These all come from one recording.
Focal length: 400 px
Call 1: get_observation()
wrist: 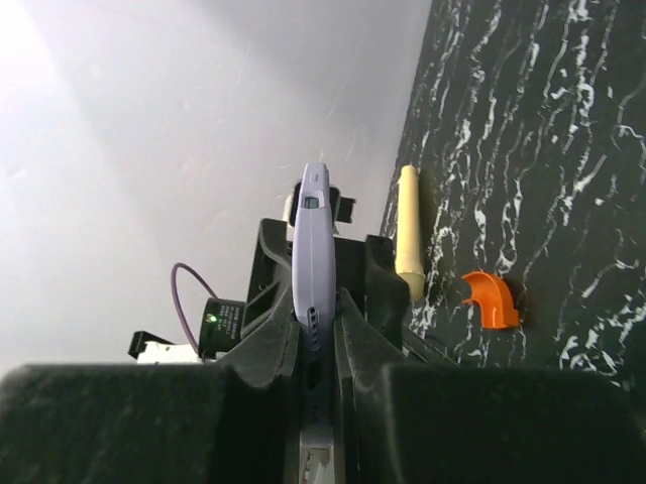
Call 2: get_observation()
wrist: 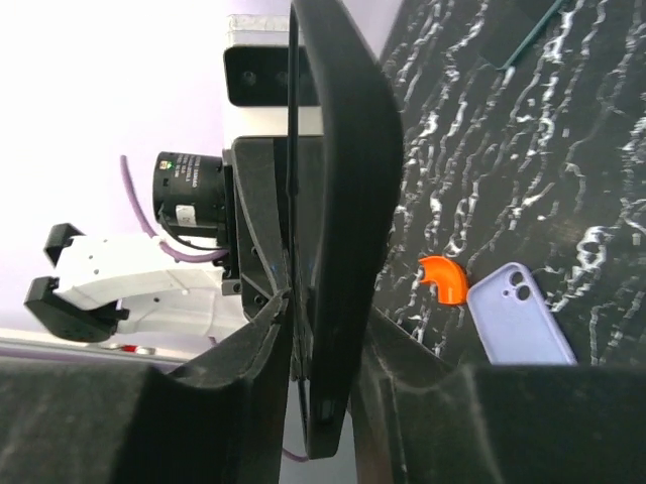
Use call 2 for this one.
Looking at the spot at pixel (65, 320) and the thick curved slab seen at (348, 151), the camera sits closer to the thick curved slab seen at (348, 151).
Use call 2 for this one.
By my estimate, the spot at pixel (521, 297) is 16.2 inches from the camera.
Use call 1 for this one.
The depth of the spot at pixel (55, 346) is 29.0 inches.
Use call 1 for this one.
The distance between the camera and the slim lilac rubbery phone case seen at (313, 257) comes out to 4.4 inches.
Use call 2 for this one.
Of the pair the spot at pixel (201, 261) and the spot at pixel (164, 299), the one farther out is the spot at pixel (164, 299).
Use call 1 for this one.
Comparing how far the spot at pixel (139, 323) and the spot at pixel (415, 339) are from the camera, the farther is the spot at pixel (139, 323).
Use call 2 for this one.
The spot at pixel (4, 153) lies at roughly 24.6 inches from the camera.
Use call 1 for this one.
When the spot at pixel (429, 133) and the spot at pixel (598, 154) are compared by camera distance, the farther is the spot at pixel (429, 133).
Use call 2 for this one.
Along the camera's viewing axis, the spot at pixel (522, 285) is 16.3 inches out.
